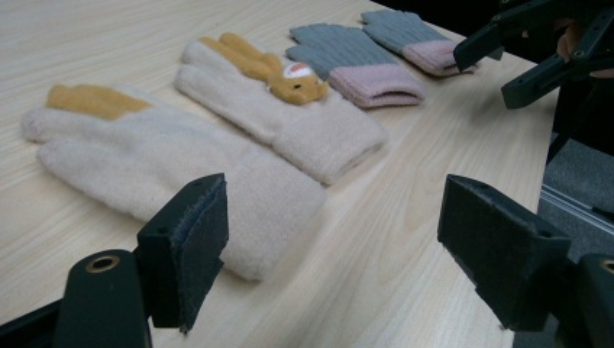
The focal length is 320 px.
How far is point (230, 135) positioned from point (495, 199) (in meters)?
0.170

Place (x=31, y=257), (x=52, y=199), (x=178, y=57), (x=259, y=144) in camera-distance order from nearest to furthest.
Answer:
(x=31, y=257), (x=52, y=199), (x=259, y=144), (x=178, y=57)

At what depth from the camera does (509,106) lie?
237mm

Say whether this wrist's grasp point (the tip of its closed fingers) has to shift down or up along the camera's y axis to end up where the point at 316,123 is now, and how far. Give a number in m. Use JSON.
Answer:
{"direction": "up", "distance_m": 0.044}

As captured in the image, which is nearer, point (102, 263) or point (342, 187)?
point (102, 263)

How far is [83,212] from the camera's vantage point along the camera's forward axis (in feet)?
0.561

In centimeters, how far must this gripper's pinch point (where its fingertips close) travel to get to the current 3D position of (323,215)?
8.0

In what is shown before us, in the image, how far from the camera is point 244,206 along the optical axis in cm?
16.7

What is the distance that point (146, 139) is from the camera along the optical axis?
0.611 feet

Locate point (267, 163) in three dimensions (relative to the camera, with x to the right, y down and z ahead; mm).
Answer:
(-25, -7, 193)

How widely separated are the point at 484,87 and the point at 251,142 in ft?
0.860

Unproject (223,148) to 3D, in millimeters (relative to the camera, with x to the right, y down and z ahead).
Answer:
(-53, -16, 199)

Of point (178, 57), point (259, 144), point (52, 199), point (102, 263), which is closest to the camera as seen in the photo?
point (102, 263)

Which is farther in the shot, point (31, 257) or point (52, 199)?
point (52, 199)

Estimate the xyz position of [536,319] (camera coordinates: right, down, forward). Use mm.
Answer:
(52, 33, 71)

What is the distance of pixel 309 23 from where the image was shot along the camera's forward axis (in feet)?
1.256

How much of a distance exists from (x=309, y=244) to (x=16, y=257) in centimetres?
14.3

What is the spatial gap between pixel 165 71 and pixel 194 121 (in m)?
0.085

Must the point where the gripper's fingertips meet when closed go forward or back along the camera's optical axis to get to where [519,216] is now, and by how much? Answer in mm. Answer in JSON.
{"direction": "back", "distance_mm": 41}

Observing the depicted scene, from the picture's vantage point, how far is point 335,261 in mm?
172

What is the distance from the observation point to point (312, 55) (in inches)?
12.03

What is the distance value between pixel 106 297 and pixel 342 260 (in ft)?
0.434

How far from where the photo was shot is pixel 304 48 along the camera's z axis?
0.318 metres

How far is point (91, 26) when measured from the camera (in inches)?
12.08

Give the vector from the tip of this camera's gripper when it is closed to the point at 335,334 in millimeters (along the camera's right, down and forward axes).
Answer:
(3, 67, 33)

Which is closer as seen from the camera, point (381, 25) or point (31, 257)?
point (31, 257)

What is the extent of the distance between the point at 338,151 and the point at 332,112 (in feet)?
0.141
